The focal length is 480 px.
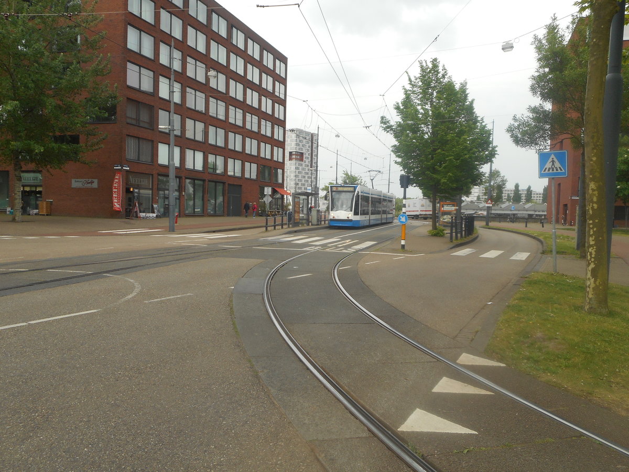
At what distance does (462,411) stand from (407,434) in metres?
0.70

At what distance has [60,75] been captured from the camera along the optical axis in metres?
25.8

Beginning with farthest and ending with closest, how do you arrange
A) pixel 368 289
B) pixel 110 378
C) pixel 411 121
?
pixel 411 121
pixel 368 289
pixel 110 378

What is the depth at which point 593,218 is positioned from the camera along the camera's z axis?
22.5ft

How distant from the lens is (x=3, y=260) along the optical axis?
12148mm

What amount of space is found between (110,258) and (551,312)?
36.0 feet

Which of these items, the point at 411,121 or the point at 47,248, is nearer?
the point at 47,248

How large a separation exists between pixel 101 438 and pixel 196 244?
1604cm

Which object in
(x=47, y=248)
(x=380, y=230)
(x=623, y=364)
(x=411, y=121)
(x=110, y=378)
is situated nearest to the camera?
(x=110, y=378)

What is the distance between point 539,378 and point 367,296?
14.8 ft

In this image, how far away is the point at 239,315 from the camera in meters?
6.91

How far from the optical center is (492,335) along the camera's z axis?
6.28 metres

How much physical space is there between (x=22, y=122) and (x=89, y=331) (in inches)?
930

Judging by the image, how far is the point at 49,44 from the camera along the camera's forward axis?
89.4 ft

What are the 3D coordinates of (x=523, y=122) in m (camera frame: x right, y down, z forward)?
(8.07, -4.37, 18.48)

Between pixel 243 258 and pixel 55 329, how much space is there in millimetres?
8665

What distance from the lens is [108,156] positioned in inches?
1366

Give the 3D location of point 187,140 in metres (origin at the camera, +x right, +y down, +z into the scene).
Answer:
(-11.18, -8.45, 42.22)

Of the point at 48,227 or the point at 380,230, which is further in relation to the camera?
the point at 380,230

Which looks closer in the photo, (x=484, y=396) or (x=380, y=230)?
(x=484, y=396)

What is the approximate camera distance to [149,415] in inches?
139

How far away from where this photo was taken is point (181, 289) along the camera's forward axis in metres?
8.81

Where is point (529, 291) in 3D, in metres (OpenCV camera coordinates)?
(4.09, 1.05, 9.08)
